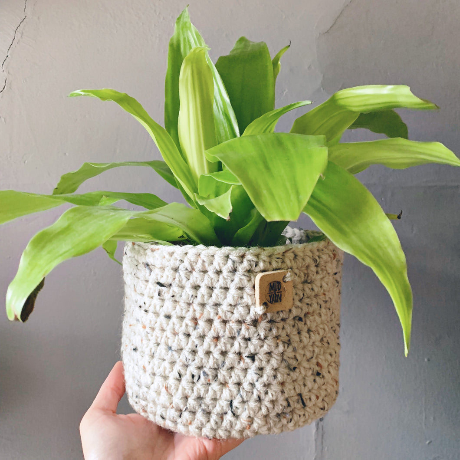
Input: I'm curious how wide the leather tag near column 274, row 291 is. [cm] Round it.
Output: 3 centimetres or so.
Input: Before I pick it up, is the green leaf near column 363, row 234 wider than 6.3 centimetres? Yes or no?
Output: no
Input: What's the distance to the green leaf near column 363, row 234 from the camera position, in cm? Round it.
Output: Looks like 35 centimetres.
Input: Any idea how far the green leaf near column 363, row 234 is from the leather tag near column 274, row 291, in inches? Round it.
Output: roughly 3 inches
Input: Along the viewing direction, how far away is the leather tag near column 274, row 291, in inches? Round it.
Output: Its depth is about 15 inches.
